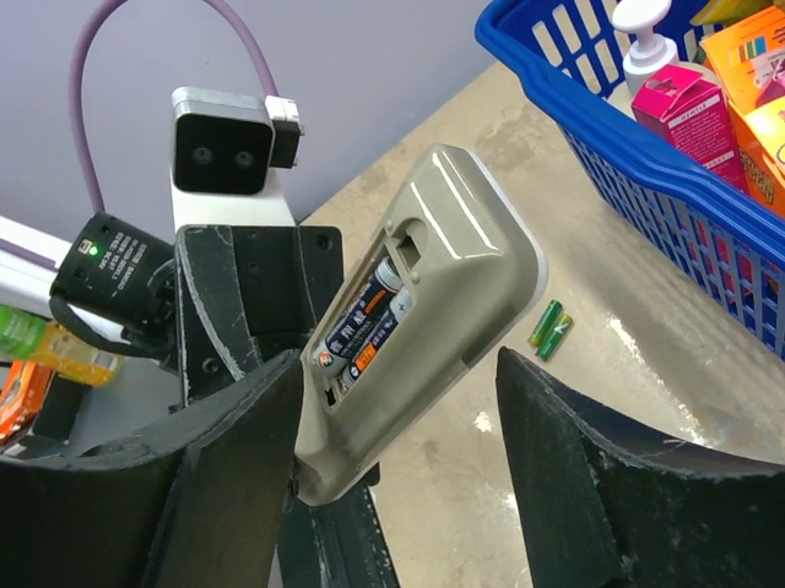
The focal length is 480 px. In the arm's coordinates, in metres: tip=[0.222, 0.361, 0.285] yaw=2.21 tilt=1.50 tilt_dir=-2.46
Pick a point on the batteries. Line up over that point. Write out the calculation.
Batteries: pixel (362, 325)
Spot straight below the gripper: (397, 359)
Offset right in the picture: about 0.002 m
Offset up in the picture: about 0.000 m
Picture right, in the arm's axes = (cos(yaw), sin(yaw)) = (cos(2.21), sin(2.21)) = (-0.597, 0.803)
Picture up, in the arm's axes = (-sin(yaw), cos(yaw)) = (-0.803, -0.597)
Move = offset right * picture right + offset up * picture up = 0.002 * (-0.597, 0.803) + 0.000 * (-0.803, -0.597) = (-0.001, 0.002) m
New position = tip + move = (0.222, 0.361) + (-0.001, 0.002) = (0.221, 0.363) m
Length of the move = sqrt((-0.001)^2 + 0.002^2) = 0.002 m
Already lined up (within 0.02 m)? 0.002 < 0.02, so yes
